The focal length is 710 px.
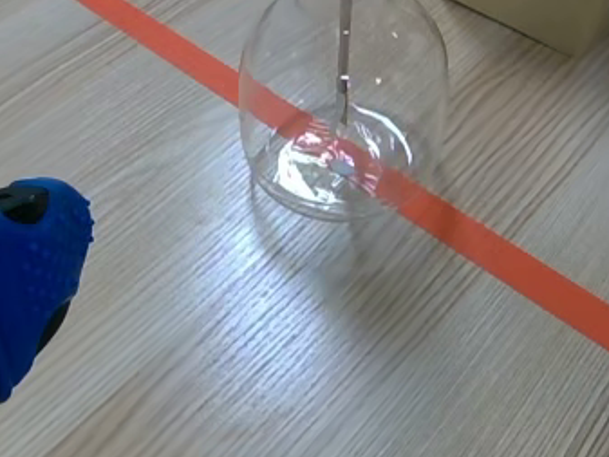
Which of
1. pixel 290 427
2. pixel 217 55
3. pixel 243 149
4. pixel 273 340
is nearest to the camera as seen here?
pixel 290 427

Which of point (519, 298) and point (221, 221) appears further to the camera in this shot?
point (221, 221)

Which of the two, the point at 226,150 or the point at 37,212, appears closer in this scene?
the point at 37,212

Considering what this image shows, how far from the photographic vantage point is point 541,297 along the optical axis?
1.004 ft

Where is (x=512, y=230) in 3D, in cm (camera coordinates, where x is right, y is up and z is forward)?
(9.6, -0.1, 32.7)

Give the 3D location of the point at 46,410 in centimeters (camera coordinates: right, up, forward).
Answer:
(-10.1, -7.1, 28.4)

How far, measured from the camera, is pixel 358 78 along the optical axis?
0.902 ft

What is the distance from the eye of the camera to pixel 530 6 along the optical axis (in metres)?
0.388

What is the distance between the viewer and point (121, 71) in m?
0.394

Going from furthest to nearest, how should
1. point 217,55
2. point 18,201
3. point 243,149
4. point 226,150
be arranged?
1. point 217,55
2. point 226,150
3. point 243,149
4. point 18,201

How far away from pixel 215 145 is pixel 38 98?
4.18 inches

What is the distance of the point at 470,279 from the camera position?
0.312 meters

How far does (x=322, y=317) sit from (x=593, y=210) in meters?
0.140

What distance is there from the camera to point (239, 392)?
28.6 centimetres

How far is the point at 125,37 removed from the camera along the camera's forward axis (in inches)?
16.19

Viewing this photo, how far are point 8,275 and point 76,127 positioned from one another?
29.6cm

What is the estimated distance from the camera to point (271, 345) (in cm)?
29.7

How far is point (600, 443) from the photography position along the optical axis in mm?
270

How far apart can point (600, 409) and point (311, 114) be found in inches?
6.36

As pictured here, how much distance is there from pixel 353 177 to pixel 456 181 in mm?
66

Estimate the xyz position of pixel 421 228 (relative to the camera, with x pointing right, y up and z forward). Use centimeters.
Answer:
(5.4, 0.0, 32.8)

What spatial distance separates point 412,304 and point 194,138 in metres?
0.142

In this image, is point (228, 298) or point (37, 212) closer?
point (37, 212)
